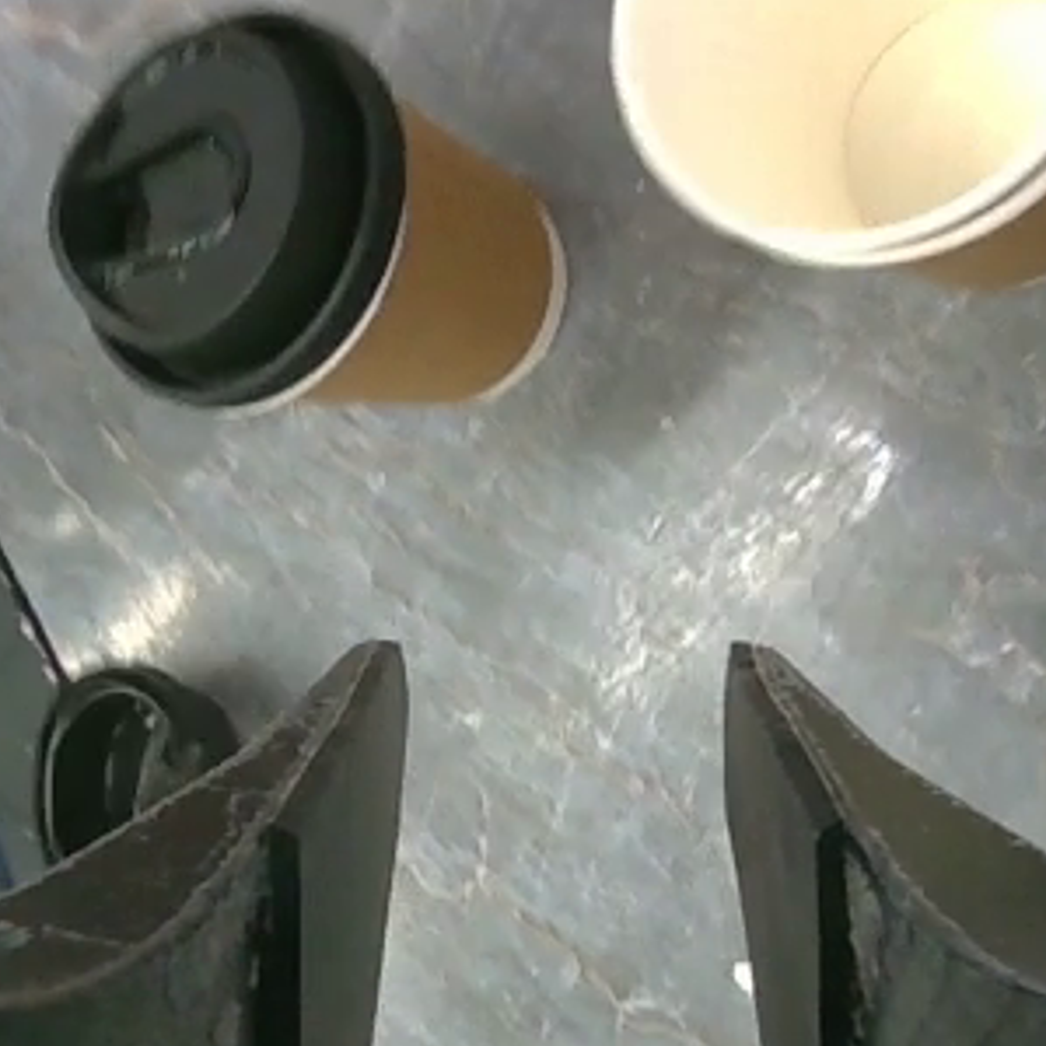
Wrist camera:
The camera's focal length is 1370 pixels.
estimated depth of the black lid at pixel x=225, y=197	28.3 cm
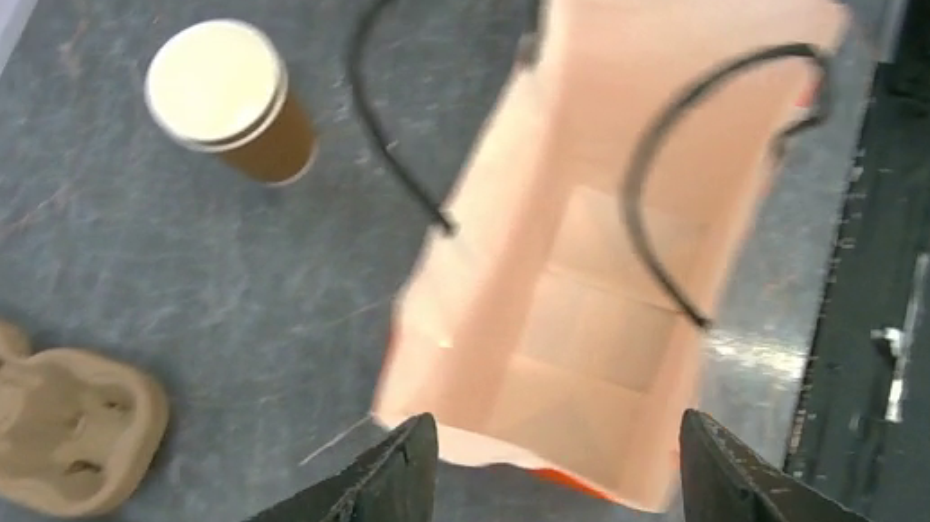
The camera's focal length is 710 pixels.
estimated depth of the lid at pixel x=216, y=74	46.6 cm
